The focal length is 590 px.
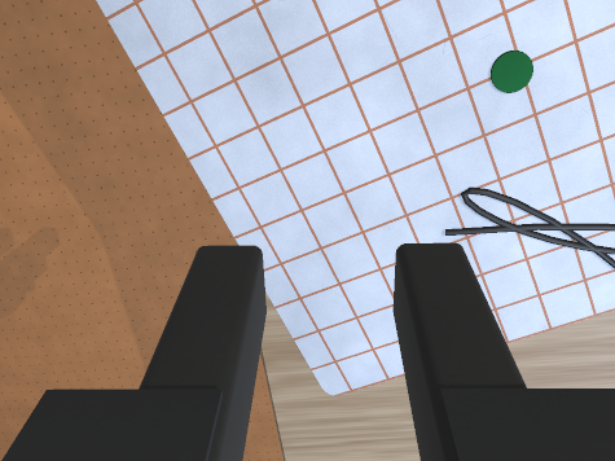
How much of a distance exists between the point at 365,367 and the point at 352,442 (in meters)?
0.068

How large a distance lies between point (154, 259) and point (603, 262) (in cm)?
88.0

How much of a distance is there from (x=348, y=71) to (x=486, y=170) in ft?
0.292

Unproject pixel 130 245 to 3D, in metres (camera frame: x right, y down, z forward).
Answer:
(-0.325, 0.028, 1.076)

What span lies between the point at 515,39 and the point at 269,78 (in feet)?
0.393

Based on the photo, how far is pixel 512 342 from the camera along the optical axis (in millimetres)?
359

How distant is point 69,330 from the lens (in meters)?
1.173

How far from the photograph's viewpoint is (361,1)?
0.925ft

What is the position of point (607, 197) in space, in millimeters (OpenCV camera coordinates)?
(160, -17, 314)

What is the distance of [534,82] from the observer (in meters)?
0.291

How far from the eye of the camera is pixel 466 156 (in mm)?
310

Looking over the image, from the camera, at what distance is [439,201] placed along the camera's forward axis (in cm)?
32.2

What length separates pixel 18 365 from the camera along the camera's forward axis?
1.224 metres

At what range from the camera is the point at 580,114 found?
0.972 ft
